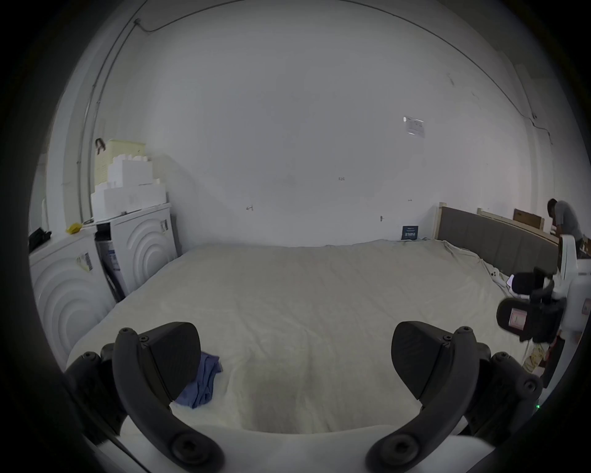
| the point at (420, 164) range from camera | 1139 mm |
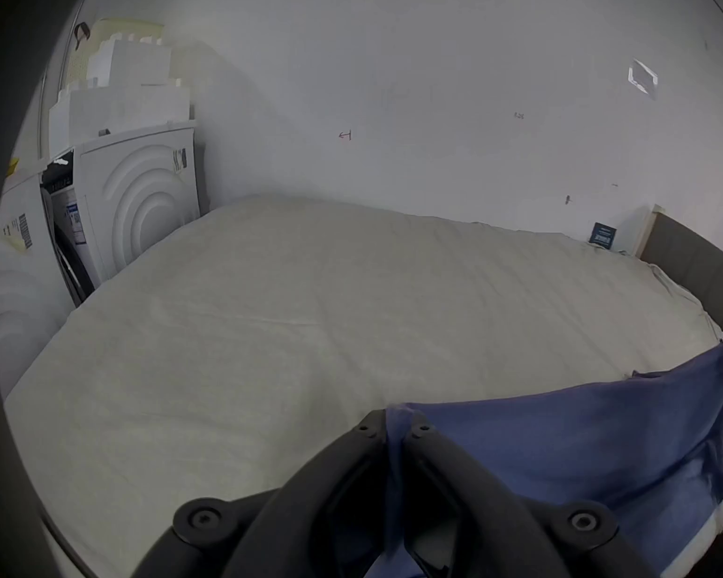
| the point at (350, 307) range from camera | 430 mm |
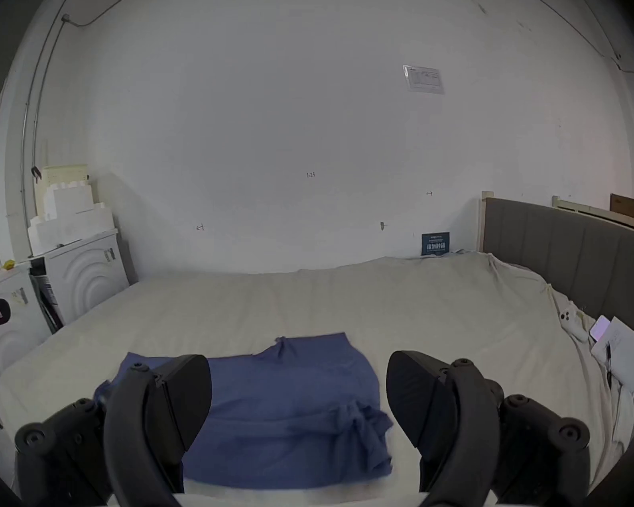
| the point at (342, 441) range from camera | 284 mm |
